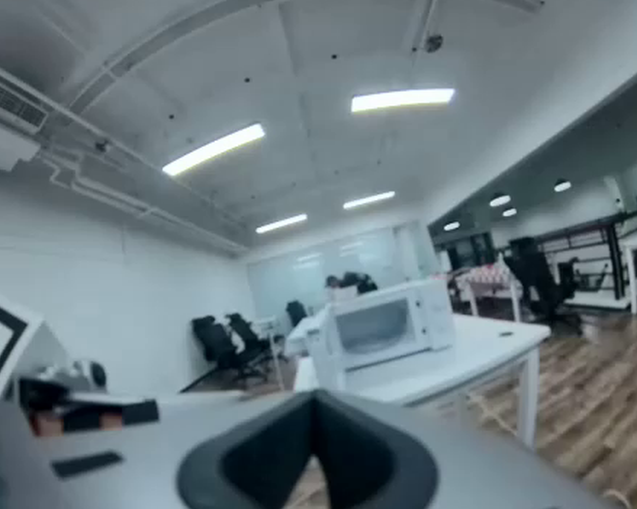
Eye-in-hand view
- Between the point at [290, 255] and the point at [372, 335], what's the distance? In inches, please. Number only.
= 205
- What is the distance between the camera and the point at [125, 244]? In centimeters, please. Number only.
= 262
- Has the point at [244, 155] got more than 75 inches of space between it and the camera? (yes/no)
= Yes
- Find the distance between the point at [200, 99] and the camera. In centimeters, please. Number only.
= 234
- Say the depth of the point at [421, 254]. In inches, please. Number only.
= 228
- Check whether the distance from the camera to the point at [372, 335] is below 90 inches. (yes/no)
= Yes
